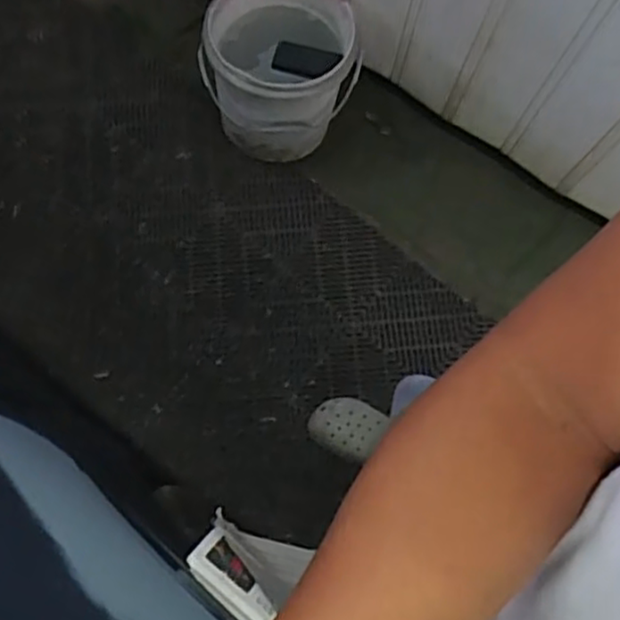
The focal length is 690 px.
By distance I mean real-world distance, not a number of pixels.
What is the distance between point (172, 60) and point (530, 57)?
2.562 ft

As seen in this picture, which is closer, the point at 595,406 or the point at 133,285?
the point at 595,406

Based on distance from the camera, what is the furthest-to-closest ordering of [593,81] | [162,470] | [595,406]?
1. [162,470]
2. [593,81]
3. [595,406]

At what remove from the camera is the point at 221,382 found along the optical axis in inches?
58.14

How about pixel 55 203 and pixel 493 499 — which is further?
pixel 55 203

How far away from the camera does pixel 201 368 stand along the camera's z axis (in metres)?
1.478

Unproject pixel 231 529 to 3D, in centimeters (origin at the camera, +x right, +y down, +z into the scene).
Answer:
(-12.4, 34.4, 110.4)

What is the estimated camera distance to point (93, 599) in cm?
49.3

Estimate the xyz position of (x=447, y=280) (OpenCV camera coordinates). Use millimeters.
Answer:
(307, -67, 1553)

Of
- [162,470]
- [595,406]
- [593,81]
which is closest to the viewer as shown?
[595,406]

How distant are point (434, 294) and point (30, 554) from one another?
116.9cm

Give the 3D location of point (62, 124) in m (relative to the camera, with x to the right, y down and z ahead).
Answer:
(-0.586, -0.438, 1.595)

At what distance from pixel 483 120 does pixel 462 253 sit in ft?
1.008

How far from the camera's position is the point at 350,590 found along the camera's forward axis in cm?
30.6

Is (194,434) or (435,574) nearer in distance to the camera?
(435,574)

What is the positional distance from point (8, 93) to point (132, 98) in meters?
0.284

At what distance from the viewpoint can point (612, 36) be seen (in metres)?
1.076

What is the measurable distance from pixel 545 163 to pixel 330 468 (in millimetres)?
779

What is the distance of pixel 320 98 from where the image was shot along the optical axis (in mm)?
1360

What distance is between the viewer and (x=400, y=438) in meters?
0.323

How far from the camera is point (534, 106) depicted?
130.5cm

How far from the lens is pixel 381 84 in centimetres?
158.6

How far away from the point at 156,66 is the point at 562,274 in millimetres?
1424
